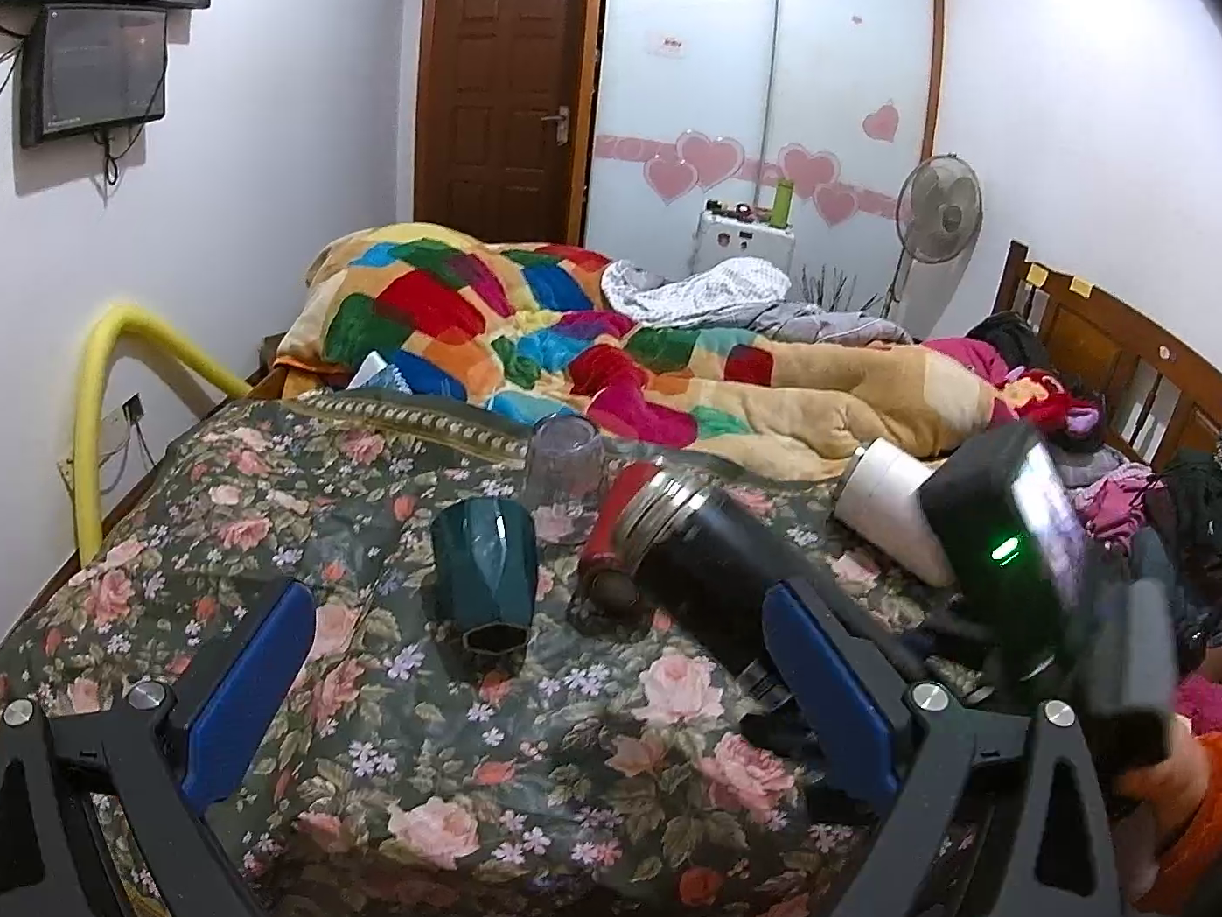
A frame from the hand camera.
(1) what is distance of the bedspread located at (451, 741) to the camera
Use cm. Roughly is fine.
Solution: Roughly 28 cm.
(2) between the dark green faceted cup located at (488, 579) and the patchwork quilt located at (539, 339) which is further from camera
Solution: The more distant is the patchwork quilt.
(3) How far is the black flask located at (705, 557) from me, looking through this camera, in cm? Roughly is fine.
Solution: I'd say 20 cm.
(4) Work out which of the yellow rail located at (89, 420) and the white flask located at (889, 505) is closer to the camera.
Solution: The closer one is the white flask.
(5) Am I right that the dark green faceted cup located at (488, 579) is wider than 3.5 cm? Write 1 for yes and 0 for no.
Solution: 1
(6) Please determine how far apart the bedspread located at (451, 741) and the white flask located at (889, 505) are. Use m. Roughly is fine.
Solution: About 0.38 m.
